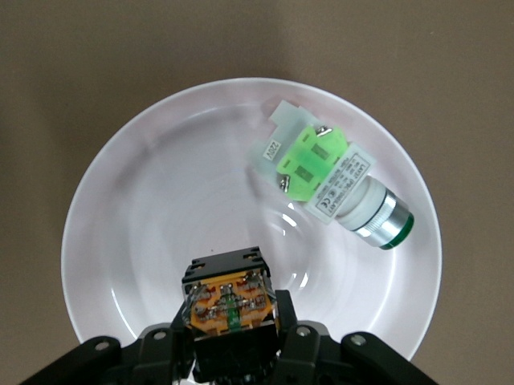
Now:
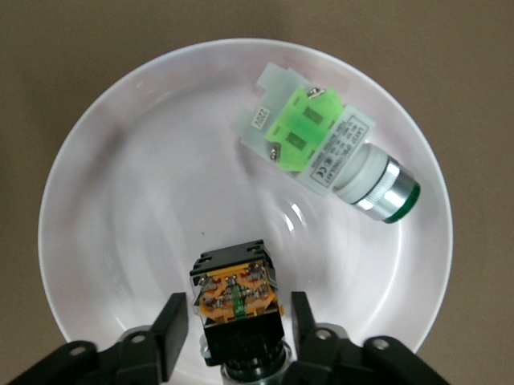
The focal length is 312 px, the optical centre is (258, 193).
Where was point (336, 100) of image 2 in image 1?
[341, 139]
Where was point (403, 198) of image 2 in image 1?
[398, 228]
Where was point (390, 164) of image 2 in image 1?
[388, 196]
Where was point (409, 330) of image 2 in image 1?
[398, 346]
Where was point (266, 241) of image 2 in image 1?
[270, 259]
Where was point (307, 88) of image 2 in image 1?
[316, 126]
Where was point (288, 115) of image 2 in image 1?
[298, 150]
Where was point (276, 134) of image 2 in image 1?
[286, 167]
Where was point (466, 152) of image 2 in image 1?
[456, 185]
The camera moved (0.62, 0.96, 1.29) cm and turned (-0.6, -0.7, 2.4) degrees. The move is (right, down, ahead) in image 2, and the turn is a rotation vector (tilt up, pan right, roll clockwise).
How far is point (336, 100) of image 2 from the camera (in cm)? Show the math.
Match in image 1: (341, 139)
Lens distortion: small
With the camera's turn undone = (341, 139) rotated by (0.6, 0.7, -2.4) degrees = (343, 132)
Shift in y = 132 − 100 = 32 px
Pixels from centre = 132 − 193 = -61 px
Depth = (focal length × move down − pixels from centre × move ahead) / shift = (312 × 0.96 − (-61) × 1.29) / 32 = (299.52 − (-78.69)) / 32 = 378.21 / 32 = 11.8 cm
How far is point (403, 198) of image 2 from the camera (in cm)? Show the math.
Match in image 1: (398, 228)
Lens distortion: small
With the camera's turn undone = (398, 228) rotated by (0.6, 0.7, -2.4) degrees = (404, 219)
Shift in y = 219 − 198 = 21 px
Pixels from centre = 219 − 193 = 26 px
Depth = (focal length × move down − pixels from centre × move ahead) / shift = (312 × 0.96 − 26 × 1.29) / 21 = (299.52 − 33.54) / 21 = 265.98 / 21 = 12.7 cm
